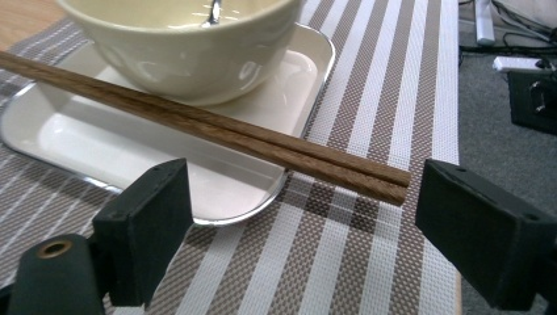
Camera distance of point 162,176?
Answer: 7.8 centimeters
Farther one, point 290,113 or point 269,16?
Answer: Point 290,113
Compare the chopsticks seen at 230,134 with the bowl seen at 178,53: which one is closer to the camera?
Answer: The bowl
